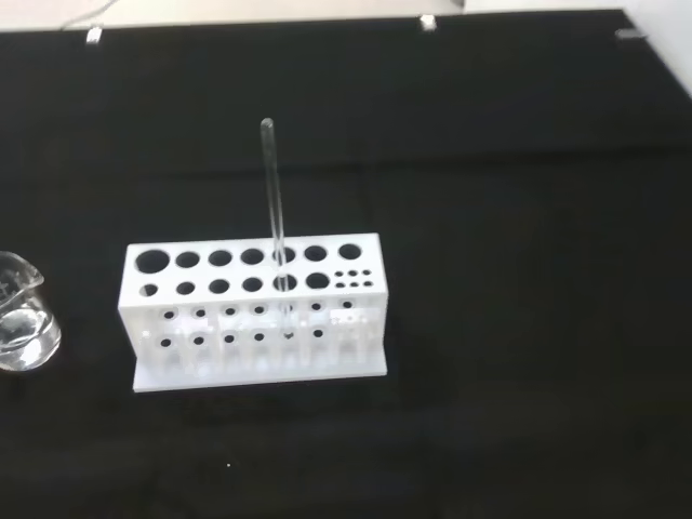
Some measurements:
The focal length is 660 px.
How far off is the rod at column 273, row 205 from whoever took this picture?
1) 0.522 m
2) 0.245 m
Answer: 1)
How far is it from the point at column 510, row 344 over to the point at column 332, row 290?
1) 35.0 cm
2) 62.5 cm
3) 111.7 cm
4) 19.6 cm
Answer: 4)
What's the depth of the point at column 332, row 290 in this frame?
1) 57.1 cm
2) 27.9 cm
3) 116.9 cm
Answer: 1)
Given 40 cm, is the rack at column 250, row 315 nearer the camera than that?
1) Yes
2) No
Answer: 2)
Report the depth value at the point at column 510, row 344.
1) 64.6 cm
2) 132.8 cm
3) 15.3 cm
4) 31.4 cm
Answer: 1)
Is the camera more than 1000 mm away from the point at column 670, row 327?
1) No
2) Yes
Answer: 1)
